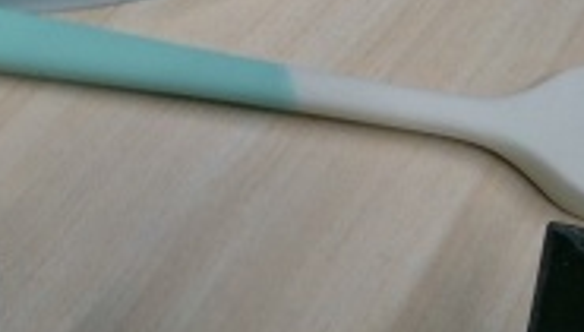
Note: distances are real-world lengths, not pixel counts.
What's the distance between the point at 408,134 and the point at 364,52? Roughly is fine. Roughly 22 mm in a straight line.
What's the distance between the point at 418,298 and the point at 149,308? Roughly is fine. Roughly 47 mm in a straight line.
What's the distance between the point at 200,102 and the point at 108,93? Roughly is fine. Roughly 19 mm in a straight line.
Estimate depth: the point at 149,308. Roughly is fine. About 117 mm.
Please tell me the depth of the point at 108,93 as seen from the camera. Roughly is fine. Somewhere near 137 mm.
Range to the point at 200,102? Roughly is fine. Maybe 138 mm.
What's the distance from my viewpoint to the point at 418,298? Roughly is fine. Somewhere near 124 mm.
